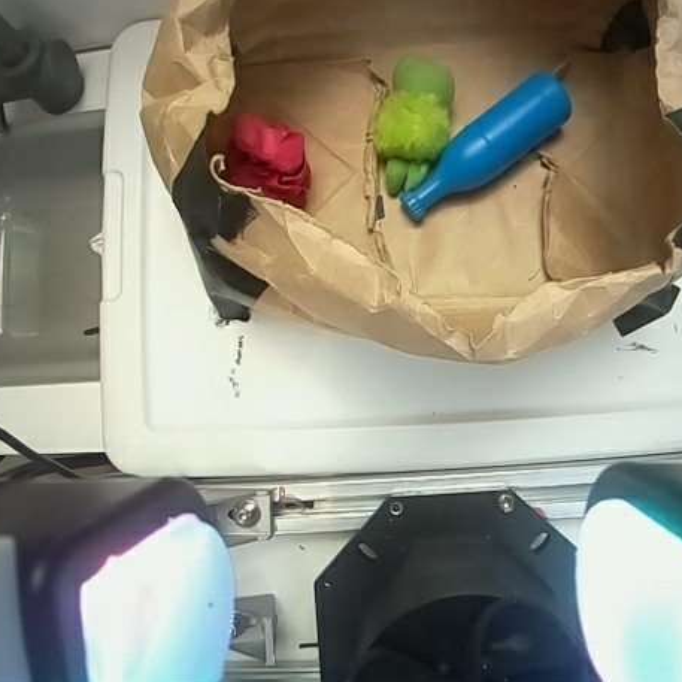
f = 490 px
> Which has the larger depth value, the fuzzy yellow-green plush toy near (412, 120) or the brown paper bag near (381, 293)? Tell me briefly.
It would be the fuzzy yellow-green plush toy.
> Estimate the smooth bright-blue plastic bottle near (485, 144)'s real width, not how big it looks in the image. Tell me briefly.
1.3 inches or so.
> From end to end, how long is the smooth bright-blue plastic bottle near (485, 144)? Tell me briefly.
Around 4.4 inches long.
